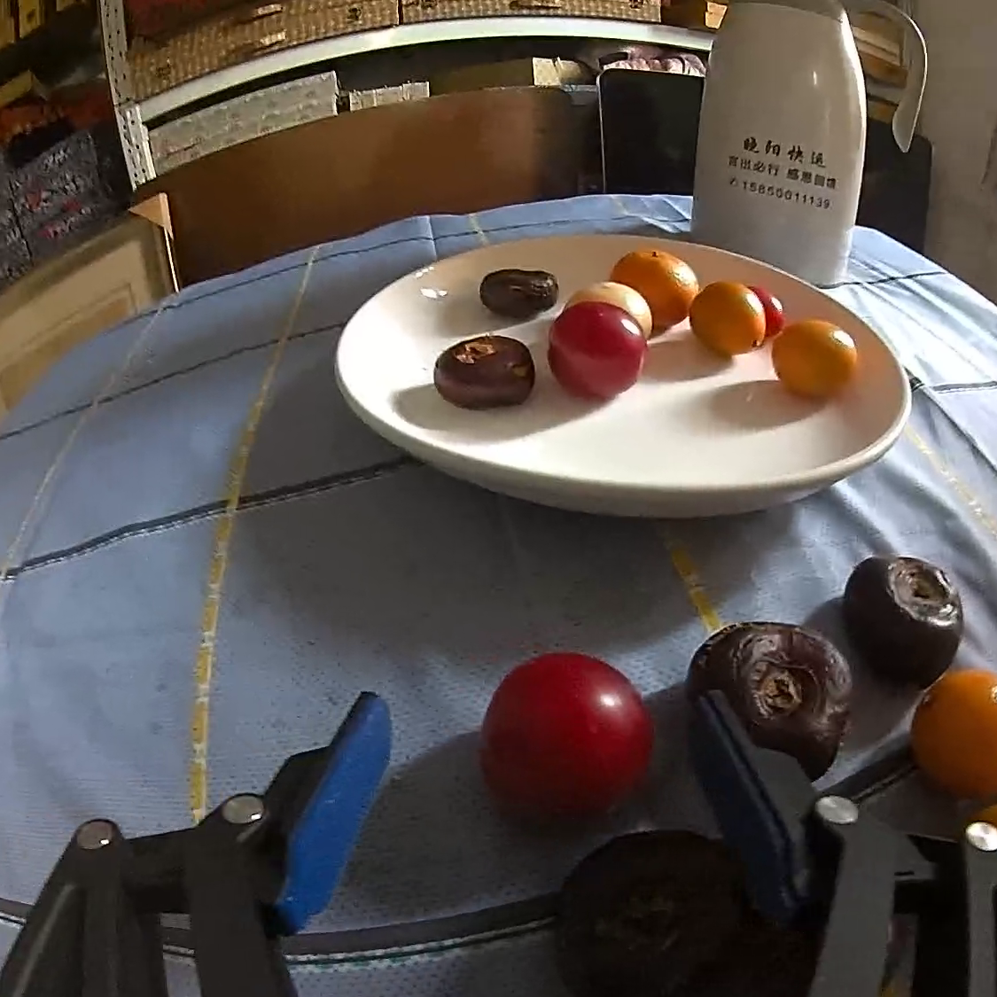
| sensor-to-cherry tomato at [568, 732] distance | 10.2 cm |
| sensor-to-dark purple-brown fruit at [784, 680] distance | 12.1 cm |
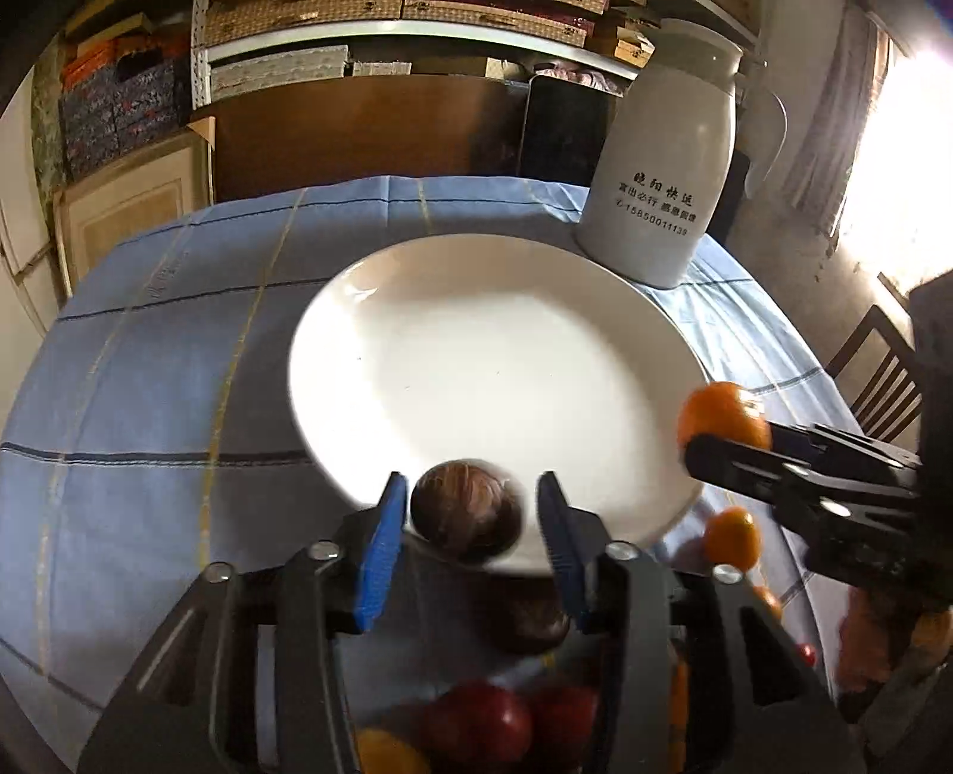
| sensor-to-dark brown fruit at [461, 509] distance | 10.9 cm |
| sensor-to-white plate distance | 24.0 cm |
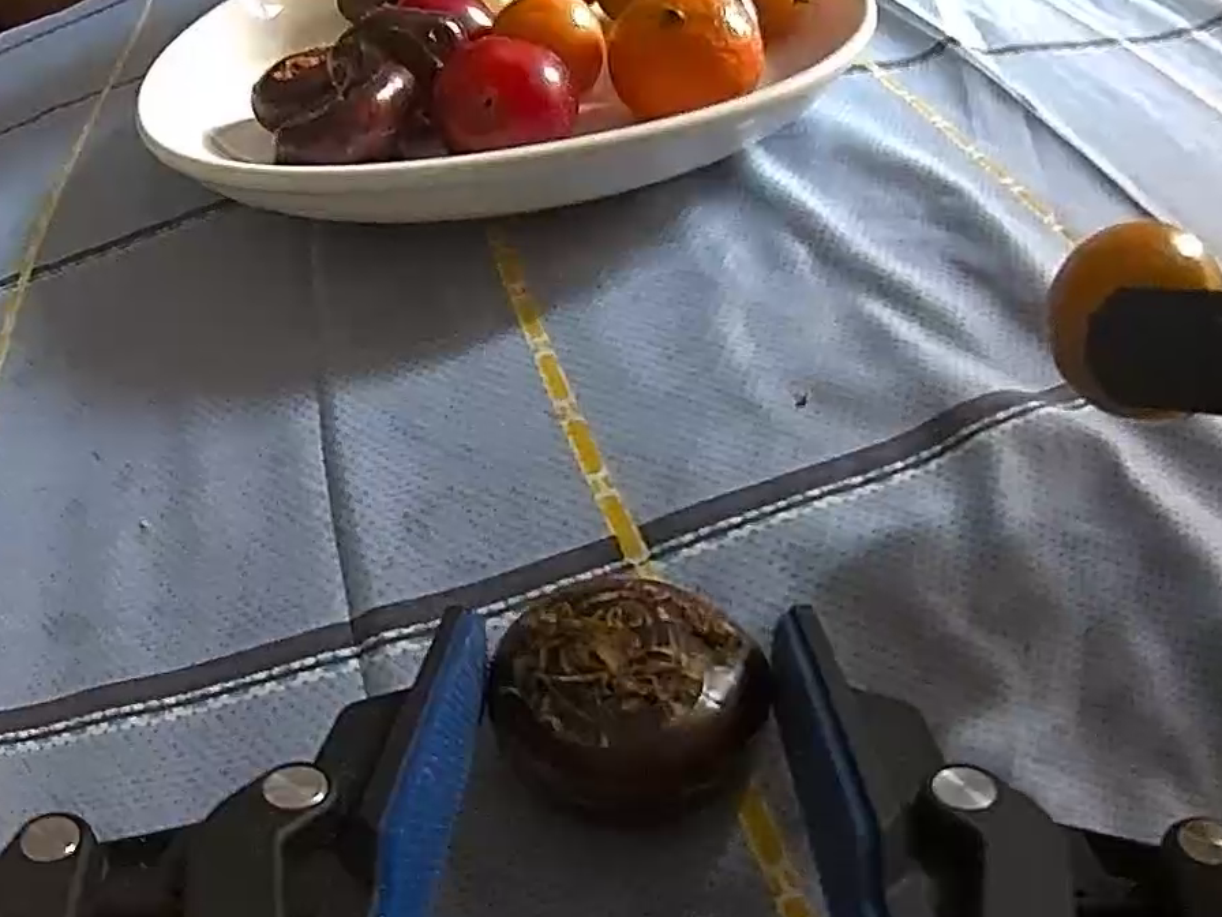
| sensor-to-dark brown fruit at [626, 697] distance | 11.0 cm |
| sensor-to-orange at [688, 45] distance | 21.0 cm |
